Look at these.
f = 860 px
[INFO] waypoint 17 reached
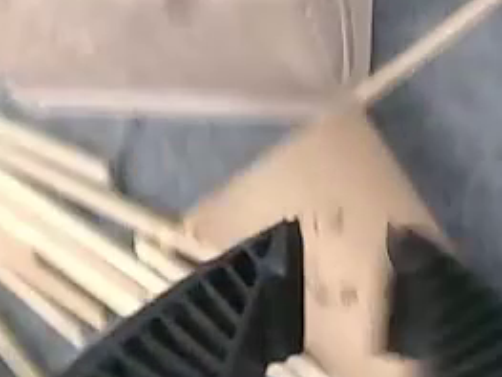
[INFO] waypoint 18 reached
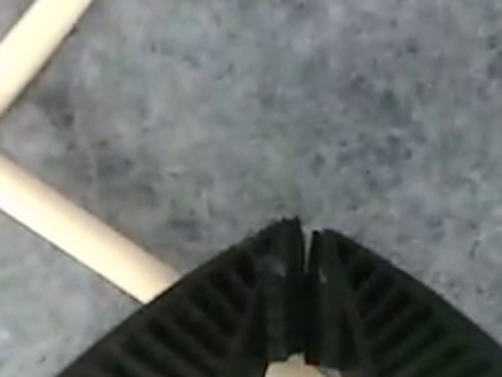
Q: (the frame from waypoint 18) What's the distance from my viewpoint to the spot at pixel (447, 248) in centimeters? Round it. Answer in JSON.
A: {"estimate_cm": 13}
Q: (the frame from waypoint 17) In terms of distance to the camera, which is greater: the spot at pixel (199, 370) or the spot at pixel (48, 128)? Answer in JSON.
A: {"estimate": "spot at pixel (48, 128)"}
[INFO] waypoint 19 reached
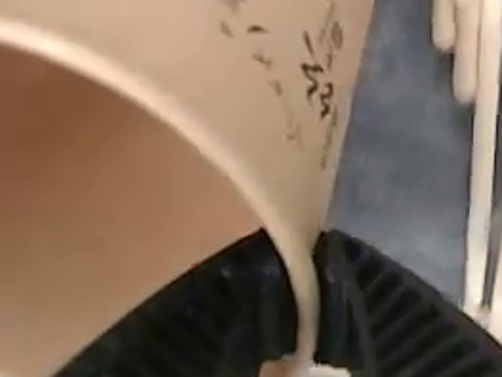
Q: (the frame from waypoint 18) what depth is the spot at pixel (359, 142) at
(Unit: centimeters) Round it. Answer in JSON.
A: {"estimate_cm": 13}
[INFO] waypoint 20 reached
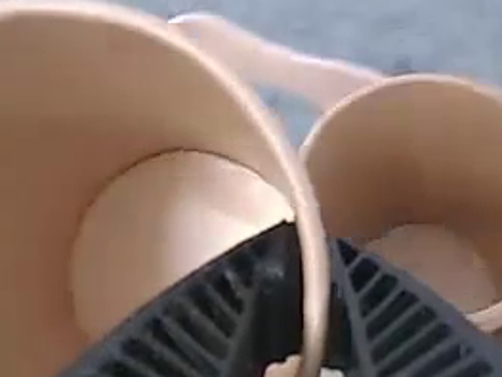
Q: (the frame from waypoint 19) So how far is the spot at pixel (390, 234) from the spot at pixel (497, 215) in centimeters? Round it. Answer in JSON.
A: {"estimate_cm": 3}
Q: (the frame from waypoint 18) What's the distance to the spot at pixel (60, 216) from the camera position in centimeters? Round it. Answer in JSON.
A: {"estimate_cm": 12}
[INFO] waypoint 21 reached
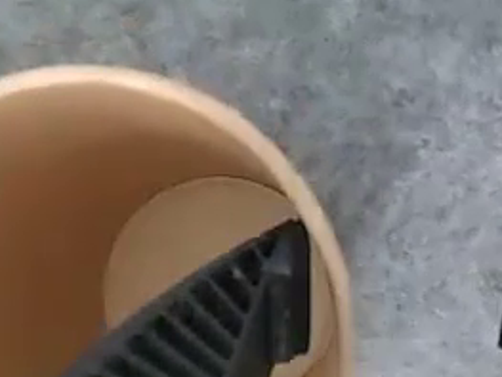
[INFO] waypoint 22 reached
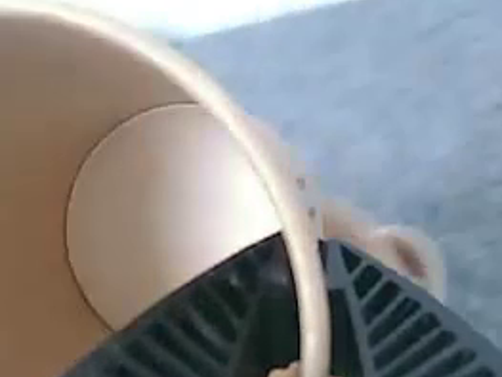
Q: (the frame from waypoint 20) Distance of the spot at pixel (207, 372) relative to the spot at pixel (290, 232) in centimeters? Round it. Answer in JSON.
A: {"estimate_cm": 3}
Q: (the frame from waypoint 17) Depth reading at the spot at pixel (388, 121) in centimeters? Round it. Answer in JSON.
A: {"estimate_cm": 32}
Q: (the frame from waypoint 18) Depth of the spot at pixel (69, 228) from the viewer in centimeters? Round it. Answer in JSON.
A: {"estimate_cm": 12}
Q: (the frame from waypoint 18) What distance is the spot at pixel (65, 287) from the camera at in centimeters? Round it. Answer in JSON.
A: {"estimate_cm": 13}
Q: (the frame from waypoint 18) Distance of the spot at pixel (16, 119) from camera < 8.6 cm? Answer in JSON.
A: {"estimate": false}
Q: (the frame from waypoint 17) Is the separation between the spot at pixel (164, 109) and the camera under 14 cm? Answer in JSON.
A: {"estimate": false}
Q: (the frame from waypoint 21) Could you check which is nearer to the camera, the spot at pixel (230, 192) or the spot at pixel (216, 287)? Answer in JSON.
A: {"estimate": "spot at pixel (216, 287)"}
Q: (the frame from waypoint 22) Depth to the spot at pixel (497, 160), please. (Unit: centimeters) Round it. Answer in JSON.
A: {"estimate_cm": 42}
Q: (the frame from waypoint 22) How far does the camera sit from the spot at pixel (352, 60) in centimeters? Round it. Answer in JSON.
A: {"estimate_cm": 48}
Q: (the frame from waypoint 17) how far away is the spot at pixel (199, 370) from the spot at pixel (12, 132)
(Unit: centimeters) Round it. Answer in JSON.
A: {"estimate_cm": 27}
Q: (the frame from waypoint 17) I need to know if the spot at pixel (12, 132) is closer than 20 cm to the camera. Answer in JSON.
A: {"estimate": false}
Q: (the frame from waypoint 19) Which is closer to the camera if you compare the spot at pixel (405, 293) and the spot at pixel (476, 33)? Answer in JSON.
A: {"estimate": "spot at pixel (405, 293)"}
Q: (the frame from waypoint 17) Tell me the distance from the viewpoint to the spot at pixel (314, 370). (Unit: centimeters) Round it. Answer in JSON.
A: {"estimate_cm": 32}
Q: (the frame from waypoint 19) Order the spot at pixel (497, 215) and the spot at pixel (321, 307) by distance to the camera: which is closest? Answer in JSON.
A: {"estimate": "spot at pixel (321, 307)"}
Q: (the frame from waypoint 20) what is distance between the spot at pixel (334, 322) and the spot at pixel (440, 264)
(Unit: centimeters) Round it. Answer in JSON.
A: {"estimate_cm": 27}
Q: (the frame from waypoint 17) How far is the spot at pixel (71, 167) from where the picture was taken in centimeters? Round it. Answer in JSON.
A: {"estimate_cm": 34}
